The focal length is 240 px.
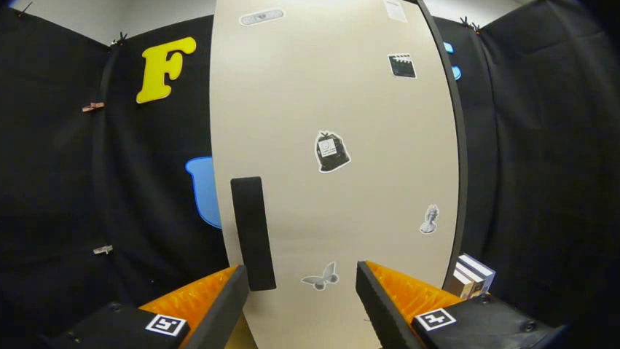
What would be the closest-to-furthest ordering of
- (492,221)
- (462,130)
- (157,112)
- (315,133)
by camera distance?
(315,133)
(462,130)
(157,112)
(492,221)

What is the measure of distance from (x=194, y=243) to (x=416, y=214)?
2.448ft

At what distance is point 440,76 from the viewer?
0.29 m

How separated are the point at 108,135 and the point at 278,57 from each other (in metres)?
0.89

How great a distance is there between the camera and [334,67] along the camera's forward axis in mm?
258

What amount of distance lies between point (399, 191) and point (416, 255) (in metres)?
0.12

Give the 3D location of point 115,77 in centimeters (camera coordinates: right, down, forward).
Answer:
(-83.4, -47.2, 68.6)

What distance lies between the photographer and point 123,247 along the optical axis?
0.70 meters

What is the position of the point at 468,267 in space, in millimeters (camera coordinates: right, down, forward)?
(418, 283, 477)

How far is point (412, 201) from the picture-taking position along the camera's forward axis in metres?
0.30

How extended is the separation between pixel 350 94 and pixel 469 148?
0.82 m

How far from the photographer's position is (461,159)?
308mm

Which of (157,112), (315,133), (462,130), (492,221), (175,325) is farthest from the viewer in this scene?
(492,221)

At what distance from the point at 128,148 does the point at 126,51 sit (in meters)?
0.54

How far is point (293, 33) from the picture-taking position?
0.24 meters

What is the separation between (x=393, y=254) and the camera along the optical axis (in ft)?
0.98

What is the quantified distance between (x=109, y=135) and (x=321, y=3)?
36.70 inches

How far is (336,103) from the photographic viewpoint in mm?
262

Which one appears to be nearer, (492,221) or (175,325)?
(175,325)

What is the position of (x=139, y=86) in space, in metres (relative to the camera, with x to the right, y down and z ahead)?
(-0.670, -0.394, 0.703)

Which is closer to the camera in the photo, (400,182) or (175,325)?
(175,325)

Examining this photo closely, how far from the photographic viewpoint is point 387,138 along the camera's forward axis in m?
0.28
